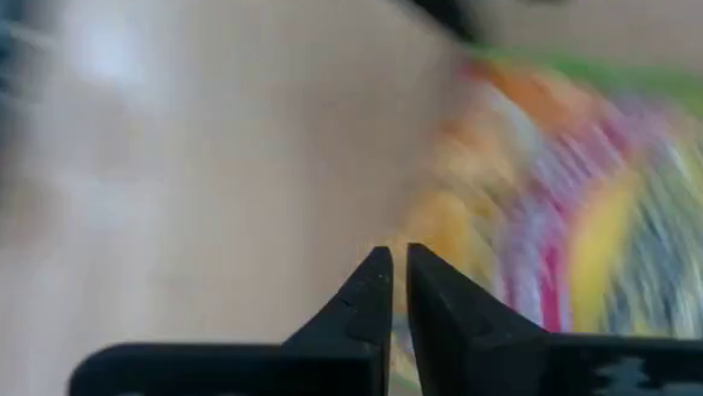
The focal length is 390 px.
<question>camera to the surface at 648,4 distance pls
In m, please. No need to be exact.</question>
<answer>0.16 m</answer>
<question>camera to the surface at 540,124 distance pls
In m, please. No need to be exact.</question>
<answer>0.15 m</answer>
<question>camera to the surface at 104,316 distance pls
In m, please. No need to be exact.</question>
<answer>0.17 m</answer>
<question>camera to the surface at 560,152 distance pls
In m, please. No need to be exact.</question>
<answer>0.15 m</answer>
